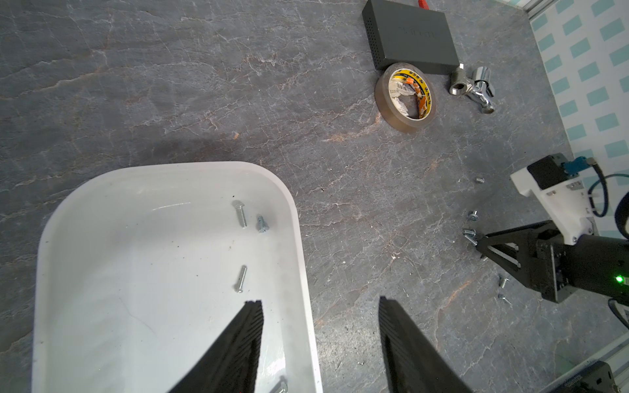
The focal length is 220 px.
Lateral offset, tool tip to the white storage box at (x=136, y=254)?
Answer:
16.2 centimetres to the left
how far in front of the tool tip is the white storage box at (x=136, y=254), along the approach
Answer:
9.0 centimetres
